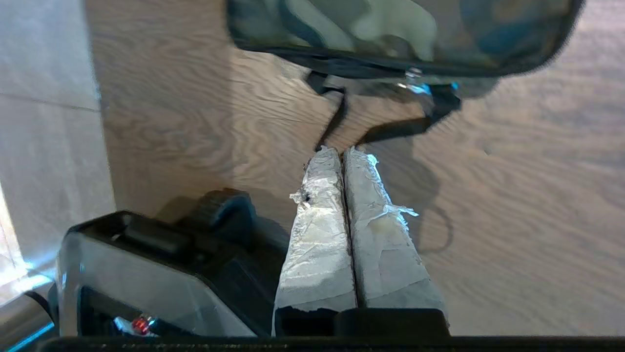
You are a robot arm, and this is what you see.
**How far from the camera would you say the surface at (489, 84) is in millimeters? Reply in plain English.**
The distance from the camera to the surface at (489, 84) comes out to 410mm.

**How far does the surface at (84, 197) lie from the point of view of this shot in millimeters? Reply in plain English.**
The camera is separated from the surface at (84, 197) by 829mm.

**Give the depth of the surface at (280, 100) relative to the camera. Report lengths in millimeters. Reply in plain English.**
From the lens, the surface at (280, 100) is about 530mm away.

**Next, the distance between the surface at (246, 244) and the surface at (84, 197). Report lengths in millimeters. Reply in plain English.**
A straight line from the surface at (246, 244) to the surface at (84, 197) would be 539mm long.

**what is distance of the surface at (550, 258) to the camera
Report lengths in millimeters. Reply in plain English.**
The distance from the camera to the surface at (550, 258) is 450mm.

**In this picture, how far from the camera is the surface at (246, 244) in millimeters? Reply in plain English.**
The distance from the camera to the surface at (246, 244) is 597mm.

